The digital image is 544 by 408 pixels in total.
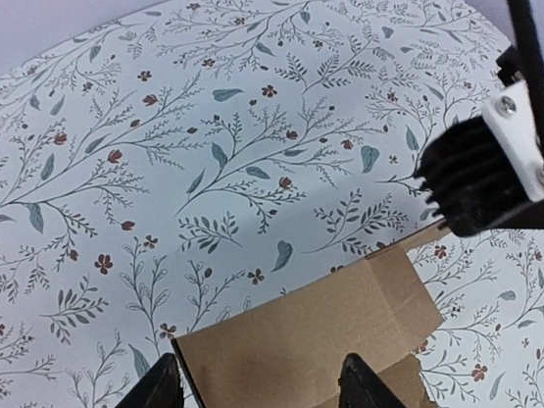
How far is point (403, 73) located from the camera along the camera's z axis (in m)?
0.377

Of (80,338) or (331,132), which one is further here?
(331,132)

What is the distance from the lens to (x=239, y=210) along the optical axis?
285 millimetres

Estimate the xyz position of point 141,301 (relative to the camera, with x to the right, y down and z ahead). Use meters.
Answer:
(-0.104, 0.079, 0.246)

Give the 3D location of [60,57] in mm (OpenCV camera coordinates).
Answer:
(-276, -192, 348)

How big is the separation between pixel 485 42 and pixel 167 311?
60.4 centimetres

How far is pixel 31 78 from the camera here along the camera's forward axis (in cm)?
33.1

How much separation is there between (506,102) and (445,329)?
0.235 m

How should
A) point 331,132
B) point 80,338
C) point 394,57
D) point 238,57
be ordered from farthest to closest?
point 394,57 → point 238,57 → point 331,132 → point 80,338

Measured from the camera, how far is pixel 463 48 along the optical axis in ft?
1.382

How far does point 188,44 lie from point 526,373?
52.6 centimetres

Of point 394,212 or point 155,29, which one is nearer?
point 394,212

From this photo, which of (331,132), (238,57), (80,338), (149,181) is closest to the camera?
(80,338)

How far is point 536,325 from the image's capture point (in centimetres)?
26.1

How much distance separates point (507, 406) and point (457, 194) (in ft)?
0.969

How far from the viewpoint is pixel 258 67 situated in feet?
1.168

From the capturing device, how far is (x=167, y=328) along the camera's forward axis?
240mm

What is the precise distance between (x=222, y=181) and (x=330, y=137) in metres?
0.117

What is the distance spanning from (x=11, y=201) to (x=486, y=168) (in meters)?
0.374

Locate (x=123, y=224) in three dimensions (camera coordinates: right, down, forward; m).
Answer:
(-0.128, 0.018, 0.270)

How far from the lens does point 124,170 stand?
0.956ft

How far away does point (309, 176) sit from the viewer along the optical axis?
30.4cm

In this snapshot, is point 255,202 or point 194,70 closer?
point 255,202
